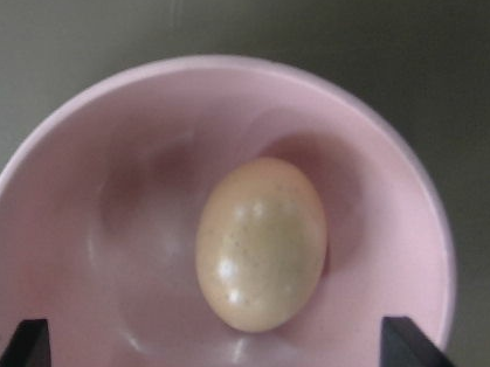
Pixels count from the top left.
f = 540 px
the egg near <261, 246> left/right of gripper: right
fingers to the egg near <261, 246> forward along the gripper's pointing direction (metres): 0.011
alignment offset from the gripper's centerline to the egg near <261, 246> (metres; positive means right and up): [0.016, 0.022]
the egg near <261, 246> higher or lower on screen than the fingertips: higher
